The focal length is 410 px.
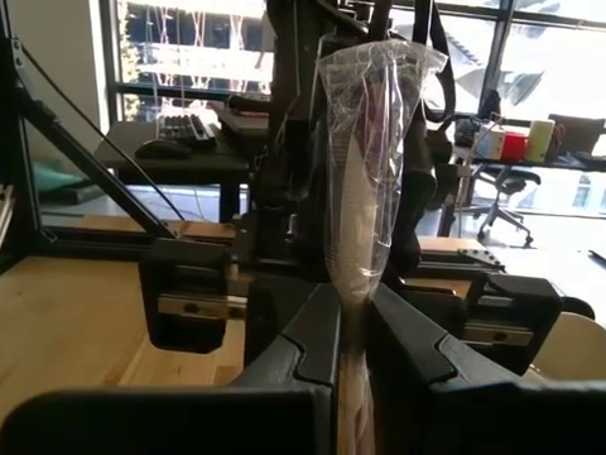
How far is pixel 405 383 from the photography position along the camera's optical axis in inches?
2.63

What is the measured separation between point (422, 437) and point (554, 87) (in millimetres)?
4114

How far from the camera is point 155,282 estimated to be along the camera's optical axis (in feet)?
0.570

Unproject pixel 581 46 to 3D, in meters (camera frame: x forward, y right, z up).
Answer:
(3.269, 2.309, 1.503)

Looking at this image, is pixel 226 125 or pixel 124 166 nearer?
pixel 124 166

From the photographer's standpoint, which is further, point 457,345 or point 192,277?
point 192,277

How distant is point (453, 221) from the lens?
10.156ft

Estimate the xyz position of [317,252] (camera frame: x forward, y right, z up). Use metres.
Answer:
(0.197, 0.007, -0.012)

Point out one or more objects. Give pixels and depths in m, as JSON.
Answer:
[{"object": "toothbrush", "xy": [361, 151], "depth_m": 0.097}]

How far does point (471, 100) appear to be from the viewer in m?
3.431

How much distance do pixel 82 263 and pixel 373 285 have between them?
0.616 metres

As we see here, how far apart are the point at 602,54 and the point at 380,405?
431.8 centimetres

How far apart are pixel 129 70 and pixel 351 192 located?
3798 mm

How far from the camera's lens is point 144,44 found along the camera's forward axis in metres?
3.316

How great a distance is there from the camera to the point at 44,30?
3.077 m

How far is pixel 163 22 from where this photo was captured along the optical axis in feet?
10.706

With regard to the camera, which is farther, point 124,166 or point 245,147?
point 245,147

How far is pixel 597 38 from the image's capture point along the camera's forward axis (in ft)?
10.667
